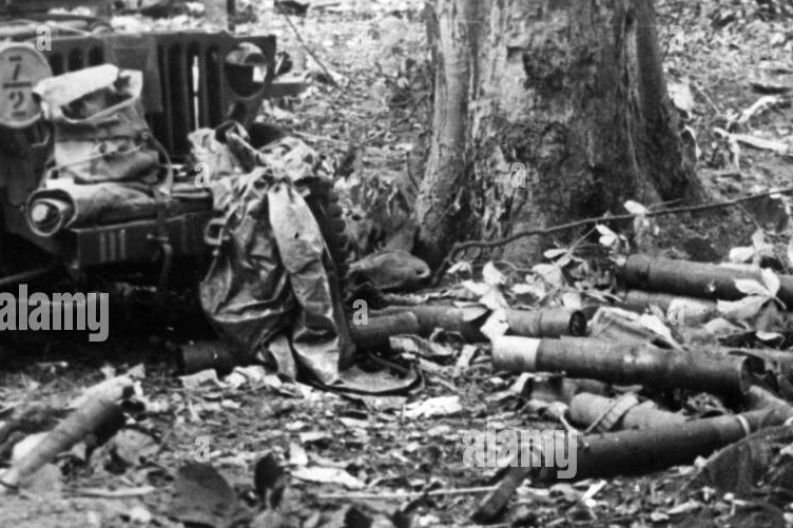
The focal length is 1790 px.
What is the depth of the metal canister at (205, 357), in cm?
710.2
